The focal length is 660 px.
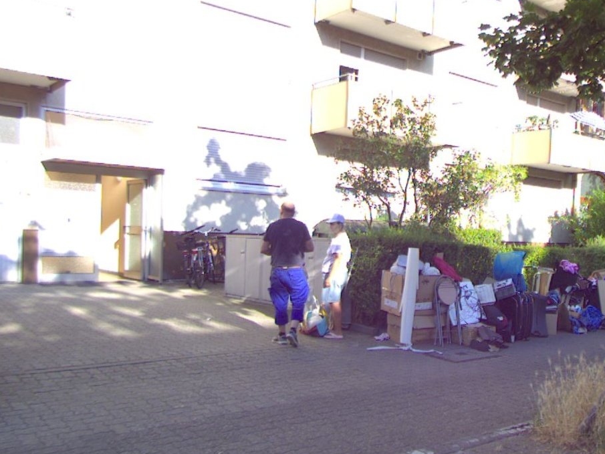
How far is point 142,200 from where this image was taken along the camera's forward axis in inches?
578

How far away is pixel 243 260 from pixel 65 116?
4833 millimetres

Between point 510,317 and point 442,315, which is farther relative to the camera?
point 510,317

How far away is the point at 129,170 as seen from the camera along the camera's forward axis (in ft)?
47.2

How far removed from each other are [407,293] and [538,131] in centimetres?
1497

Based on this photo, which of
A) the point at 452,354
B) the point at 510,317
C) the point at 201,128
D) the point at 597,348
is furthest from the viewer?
the point at 201,128

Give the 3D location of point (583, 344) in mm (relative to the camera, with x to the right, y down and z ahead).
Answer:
(3770, 1512, 8530)

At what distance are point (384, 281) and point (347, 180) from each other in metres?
2.76

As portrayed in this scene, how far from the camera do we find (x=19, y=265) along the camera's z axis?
13229mm

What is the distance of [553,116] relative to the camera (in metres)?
23.3

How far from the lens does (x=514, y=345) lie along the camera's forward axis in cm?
820

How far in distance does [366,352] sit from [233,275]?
4.98 m

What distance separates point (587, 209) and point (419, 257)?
1555 cm

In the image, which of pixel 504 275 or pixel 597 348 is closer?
pixel 597 348

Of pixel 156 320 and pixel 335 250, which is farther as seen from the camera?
pixel 156 320

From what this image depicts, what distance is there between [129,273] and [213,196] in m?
2.48

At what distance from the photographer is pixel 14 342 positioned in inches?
291

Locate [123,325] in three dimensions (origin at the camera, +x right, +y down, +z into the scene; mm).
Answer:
(-2288, 1230, 8789)

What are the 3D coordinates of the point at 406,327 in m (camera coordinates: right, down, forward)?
(1.29, 1.19, 8.00)

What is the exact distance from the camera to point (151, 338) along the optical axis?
7.86 metres

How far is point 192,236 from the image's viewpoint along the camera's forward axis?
1517 cm

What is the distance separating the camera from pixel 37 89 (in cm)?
1322

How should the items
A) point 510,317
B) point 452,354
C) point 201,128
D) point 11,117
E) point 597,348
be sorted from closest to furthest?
point 452,354 < point 597,348 < point 510,317 < point 11,117 < point 201,128
